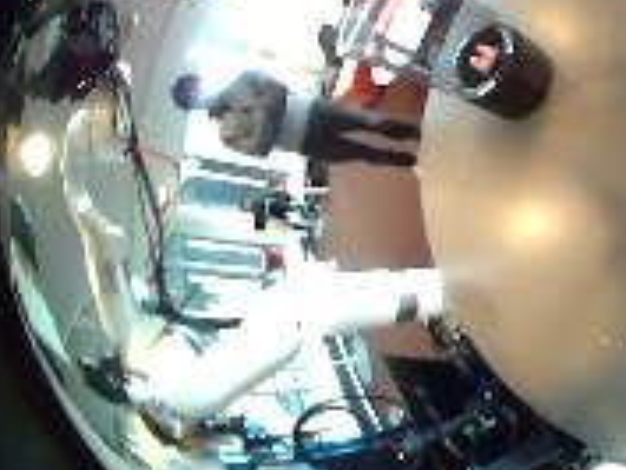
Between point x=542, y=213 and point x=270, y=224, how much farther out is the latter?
497.6 cm
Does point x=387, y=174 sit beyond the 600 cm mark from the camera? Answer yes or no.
no
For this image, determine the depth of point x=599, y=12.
10.0 cm
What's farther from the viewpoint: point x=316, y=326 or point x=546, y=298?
point x=316, y=326
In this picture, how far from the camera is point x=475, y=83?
21.0 cm
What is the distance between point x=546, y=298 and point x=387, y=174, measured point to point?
237.5 cm
